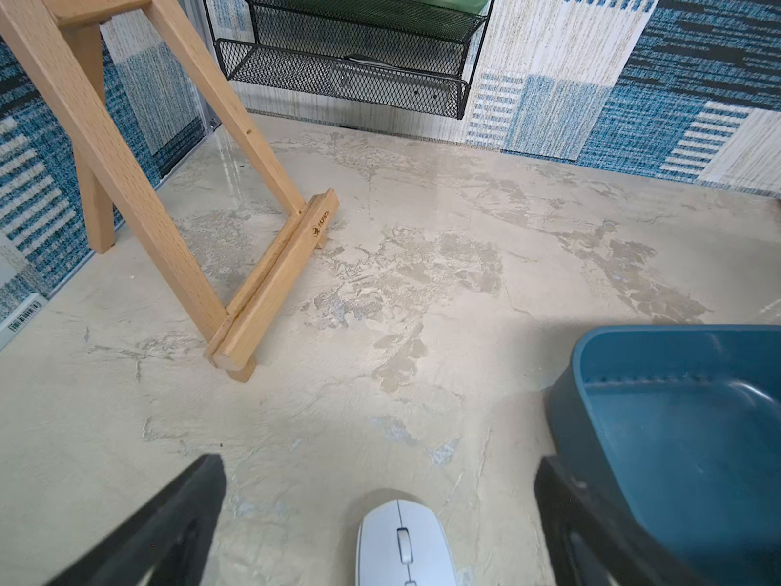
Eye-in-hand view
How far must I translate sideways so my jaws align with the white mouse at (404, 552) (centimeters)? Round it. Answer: The lateral offset of the white mouse at (404, 552) from the gripper fingertips is 1 centimeter right.
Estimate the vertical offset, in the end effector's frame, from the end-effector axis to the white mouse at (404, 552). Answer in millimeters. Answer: The up/down move of the end effector in its own frame that lines it up with the white mouse at (404, 552) is 119 millimeters down.
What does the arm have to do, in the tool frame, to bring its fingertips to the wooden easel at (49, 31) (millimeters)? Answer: In the gripper's frame, the offset from the fingertips to the wooden easel at (49, 31) is 157 millimeters left, 118 millimeters up and 125 millimeters forward.
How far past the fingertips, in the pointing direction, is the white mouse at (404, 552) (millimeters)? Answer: The gripper's remaining advance to be level with the white mouse at (404, 552) is 37 millimeters.
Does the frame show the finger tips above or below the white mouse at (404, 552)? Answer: In the frame, the finger tips are above the white mouse at (404, 552).
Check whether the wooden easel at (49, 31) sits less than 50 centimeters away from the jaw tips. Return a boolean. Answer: true
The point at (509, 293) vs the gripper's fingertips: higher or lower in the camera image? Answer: The point at (509, 293) is higher in the camera image.
